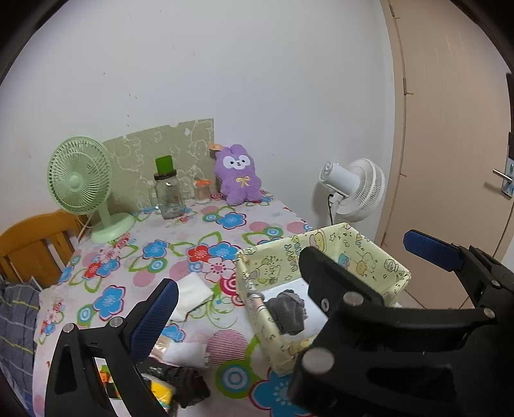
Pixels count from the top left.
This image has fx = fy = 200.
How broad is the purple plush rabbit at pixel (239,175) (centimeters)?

Approximately 12.8 cm

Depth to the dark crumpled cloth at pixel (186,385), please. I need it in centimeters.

Approximately 14.4 cm

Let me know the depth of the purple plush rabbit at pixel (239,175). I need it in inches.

Approximately 24.0 in

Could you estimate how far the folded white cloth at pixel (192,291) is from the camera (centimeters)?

Approximately 29.3 cm

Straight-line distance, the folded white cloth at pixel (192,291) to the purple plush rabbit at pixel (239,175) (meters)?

Approximately 0.411 m

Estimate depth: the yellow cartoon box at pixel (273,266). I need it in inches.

Approximately 11.3 in

